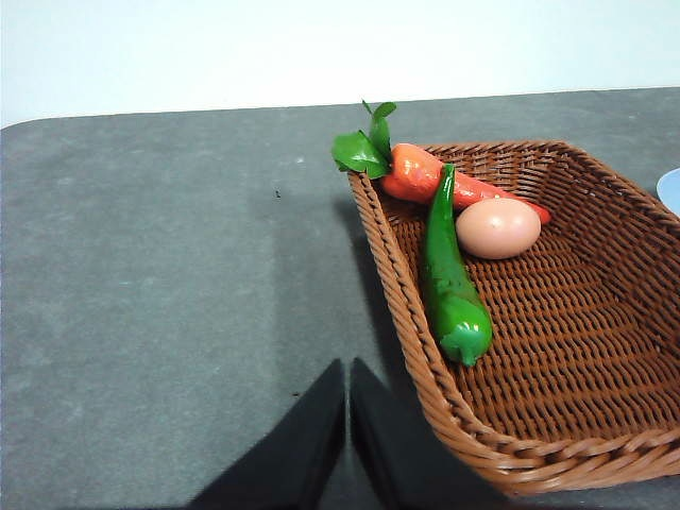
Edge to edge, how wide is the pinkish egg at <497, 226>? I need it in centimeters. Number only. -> 5.9
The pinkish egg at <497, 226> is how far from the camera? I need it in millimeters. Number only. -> 336
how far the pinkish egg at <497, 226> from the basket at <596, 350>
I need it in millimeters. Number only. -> 101
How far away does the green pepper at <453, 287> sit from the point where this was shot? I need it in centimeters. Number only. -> 27.8
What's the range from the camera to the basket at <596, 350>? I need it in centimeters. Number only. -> 28.2
